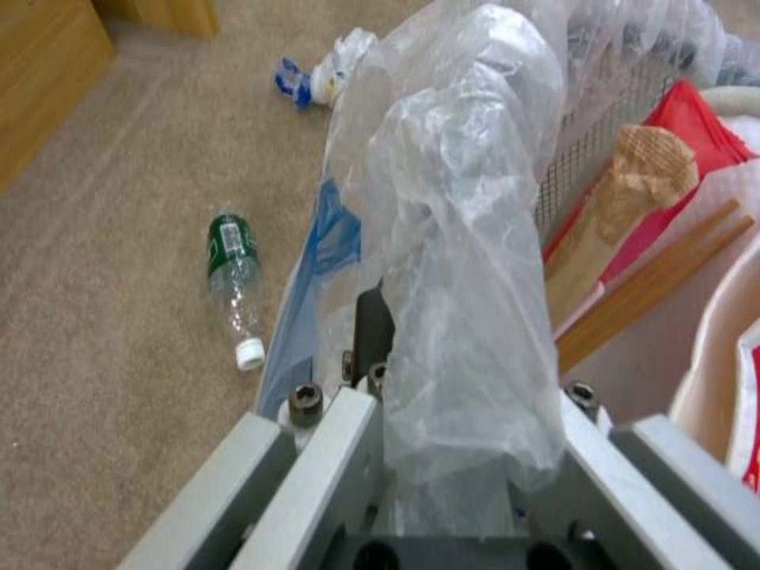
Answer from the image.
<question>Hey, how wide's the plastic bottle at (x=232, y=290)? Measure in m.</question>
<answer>The plastic bottle at (x=232, y=290): about 0.055 m.</answer>
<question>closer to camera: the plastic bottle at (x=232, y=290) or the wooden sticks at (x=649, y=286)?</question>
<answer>The wooden sticks, by the look of it.</answer>
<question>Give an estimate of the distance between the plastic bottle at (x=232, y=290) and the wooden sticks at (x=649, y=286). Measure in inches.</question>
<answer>Straight line: 15.6 in.</answer>
